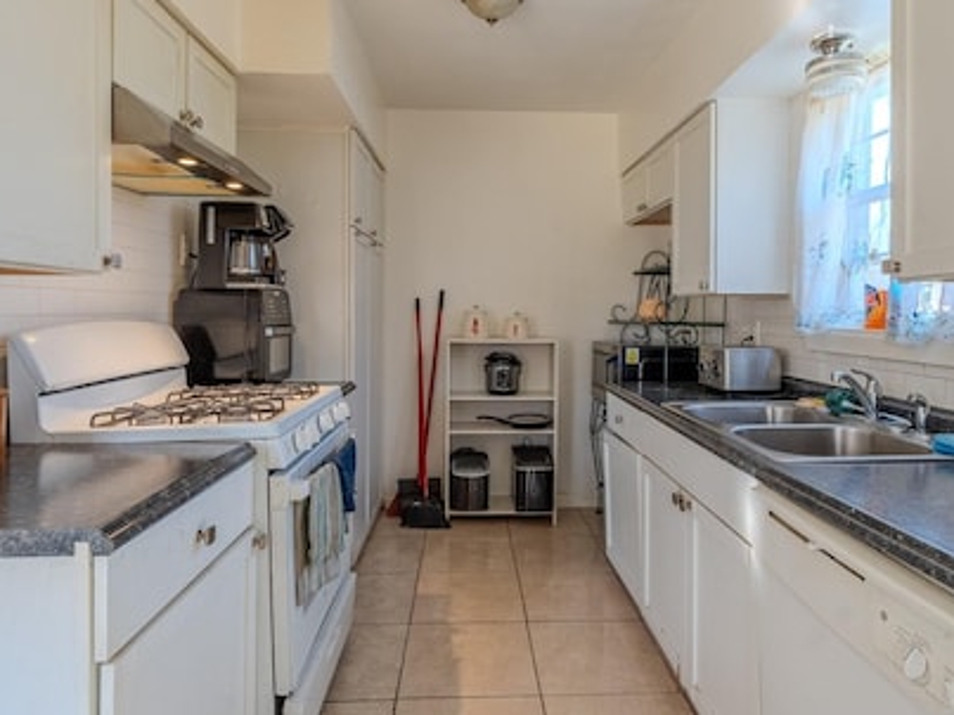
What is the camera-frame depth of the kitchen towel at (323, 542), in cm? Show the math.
Edge pixels: (321, 466), (320, 591)
Actual size across the line of sight ≈ 35.7 cm
Size in pixels = √((321 - 320)² + (591 - 466)²) = 125 px
Focal length ≈ 670 px
Depth = focal length × actual size / size in pixels = 670 × 35.7 / 125 = 191.4 cm
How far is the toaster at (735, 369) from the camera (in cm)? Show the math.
Edge pixels: (699, 369), (782, 369)
Actual size across the line of sight ≈ 33.9 cm
Size in pixels = 782 - 699 = 83 px
Depth = focal length × actual size / size in pixels = 670 × 33.9 / 83 = 273.7 cm
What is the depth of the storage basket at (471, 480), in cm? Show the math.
Edge pixels: (469, 446), (468, 513)
Actual size across the line of sight ≈ 37.4 cm
Size in pixels = √((469 - 468)² + (513 - 446)²) = 67 px
Depth = focal length × actual size / size in pixels = 670 × 37.4 / 67 = 374.0 cm
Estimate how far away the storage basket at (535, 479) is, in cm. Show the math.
Edge pixels: (532, 444), (534, 514)
Actual size across the line of sight ≈ 39.9 cm
Size in pixels = √((534 - 532)² + (514 - 444)²) = 70 px
Depth = focal length × actual size / size in pixels = 670 × 39.9 / 70 = 381.9 cm
